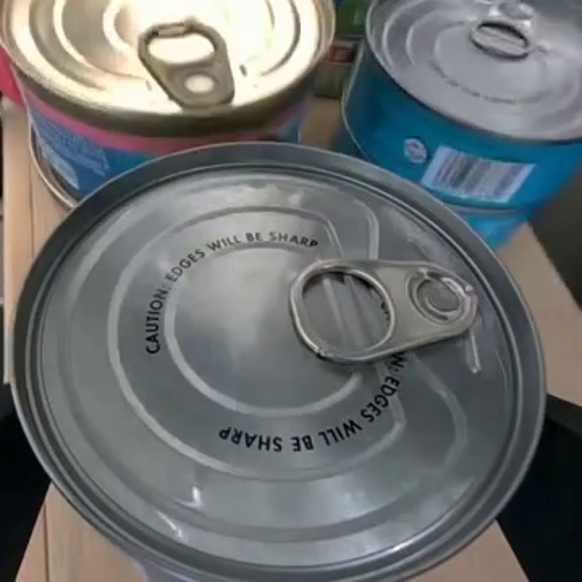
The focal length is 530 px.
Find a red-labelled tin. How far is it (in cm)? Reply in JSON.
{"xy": [162, 65], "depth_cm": 12.1}
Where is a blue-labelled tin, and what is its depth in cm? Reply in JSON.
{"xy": [493, 97], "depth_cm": 15.5}
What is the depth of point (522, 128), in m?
0.150
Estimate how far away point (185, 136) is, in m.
0.120
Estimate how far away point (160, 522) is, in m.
0.067
